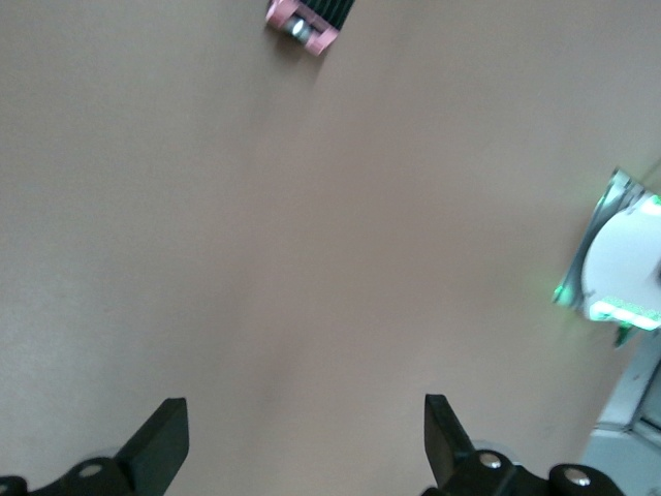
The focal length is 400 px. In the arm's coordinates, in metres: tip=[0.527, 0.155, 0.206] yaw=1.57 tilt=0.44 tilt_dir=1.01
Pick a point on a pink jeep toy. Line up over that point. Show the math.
Pink jeep toy: pixel (313, 21)
Going straight down, the gripper lands at: (232, 256)
Error right in the picture ≈ 0.077 m
Error up in the picture ≈ 0.185 m
Picture right, in the arm's axes = (cos(yaw), sin(yaw)) = (cos(1.57), sin(1.57)) = (0.001, 1.000)
Picture up, in the arm's axes = (-sin(yaw), cos(yaw)) = (-1.000, 0.001)
Move = error right × picture right + error up × picture up = 0.077 × (0.001, 1.000) + 0.185 × (-1.000, 0.001) = (-0.185, 0.077) m
New position = tip + move = (0.527, 0.155) + (-0.185, 0.077) = (0.342, 0.232) m
Length of the move = √((-0.185)² + 0.077²) = 0.200 m
Lined up already (within 0.02 m)? 0.200 ≥ 0.02, so no
